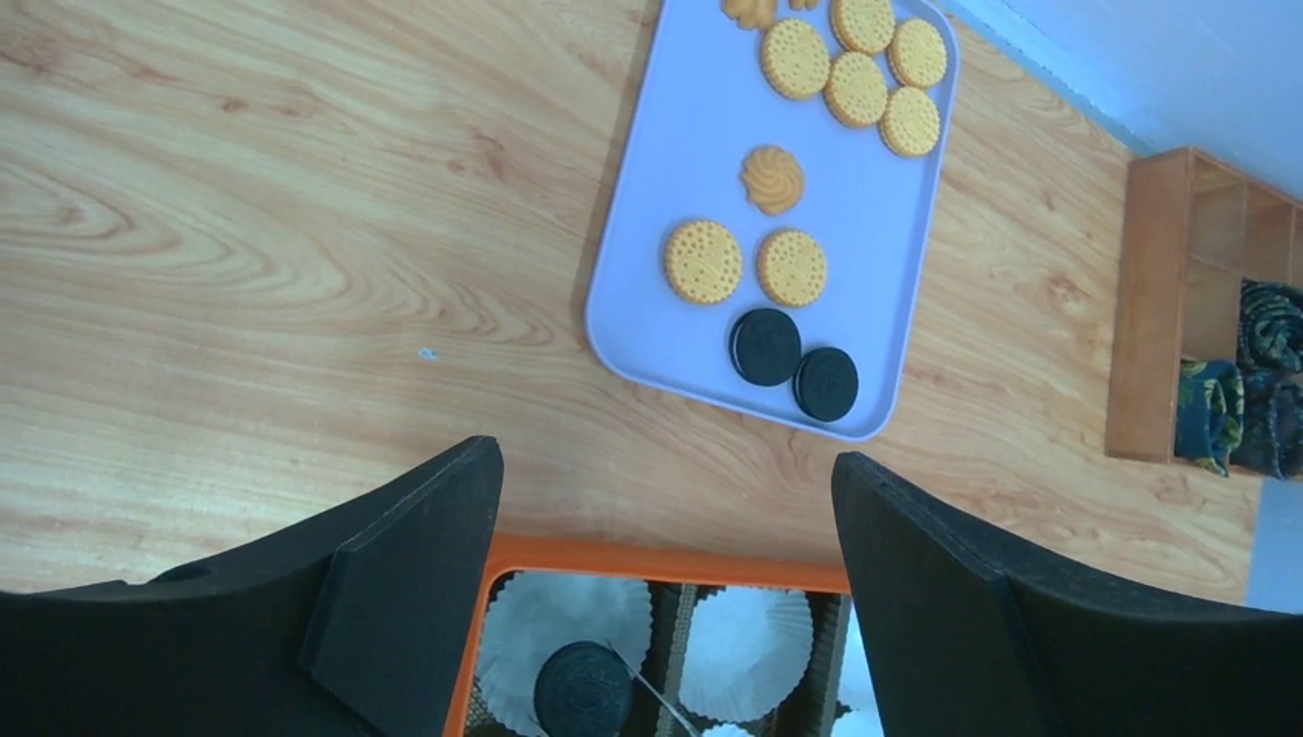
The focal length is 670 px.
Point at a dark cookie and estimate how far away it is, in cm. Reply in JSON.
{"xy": [767, 338], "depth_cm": 39.3}
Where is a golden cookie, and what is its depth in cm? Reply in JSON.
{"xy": [793, 264], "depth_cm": 40.3}
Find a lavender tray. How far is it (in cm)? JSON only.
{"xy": [712, 114], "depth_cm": 39.2}
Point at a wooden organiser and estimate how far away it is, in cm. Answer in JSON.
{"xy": [1214, 226], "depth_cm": 58.6}
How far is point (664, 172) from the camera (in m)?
0.378
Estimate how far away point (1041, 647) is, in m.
0.065
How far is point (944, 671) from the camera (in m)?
0.087
